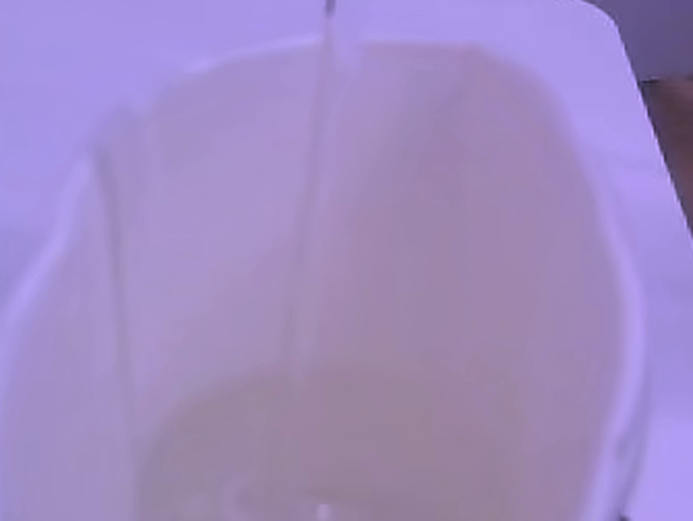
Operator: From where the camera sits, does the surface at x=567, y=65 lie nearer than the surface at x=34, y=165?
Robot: no
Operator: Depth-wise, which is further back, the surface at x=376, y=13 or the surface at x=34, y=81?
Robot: surface at x=376, y=13
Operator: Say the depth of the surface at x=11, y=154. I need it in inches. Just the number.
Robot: 12.9
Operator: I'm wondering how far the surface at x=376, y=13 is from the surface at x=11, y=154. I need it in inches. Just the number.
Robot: 7.8
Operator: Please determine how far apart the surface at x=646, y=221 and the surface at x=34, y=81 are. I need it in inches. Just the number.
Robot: 8.8
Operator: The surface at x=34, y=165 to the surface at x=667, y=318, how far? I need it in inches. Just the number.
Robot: 8.1
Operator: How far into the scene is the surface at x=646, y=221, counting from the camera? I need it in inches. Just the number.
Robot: 14.5
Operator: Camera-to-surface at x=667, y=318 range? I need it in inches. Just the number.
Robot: 12.8
